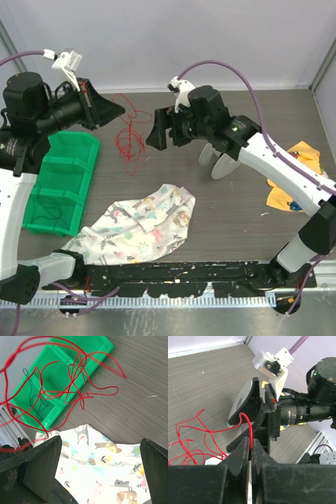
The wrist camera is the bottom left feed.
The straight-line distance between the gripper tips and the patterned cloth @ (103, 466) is 0.270 m.
